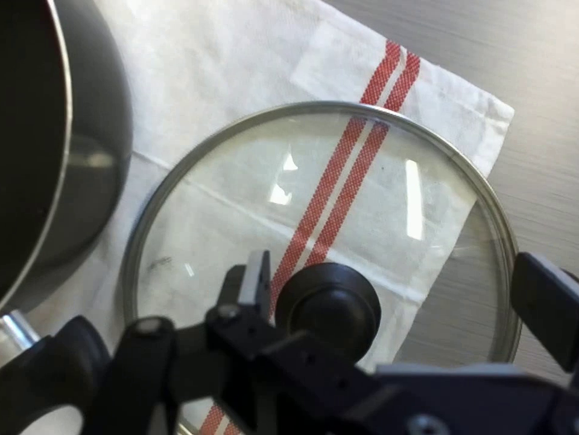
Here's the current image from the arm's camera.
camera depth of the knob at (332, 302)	23 cm.
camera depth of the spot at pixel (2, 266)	28 cm.
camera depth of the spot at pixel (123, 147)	26 cm.
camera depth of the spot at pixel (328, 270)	25 cm.
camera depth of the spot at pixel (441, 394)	9 cm.
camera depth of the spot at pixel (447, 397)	9 cm.
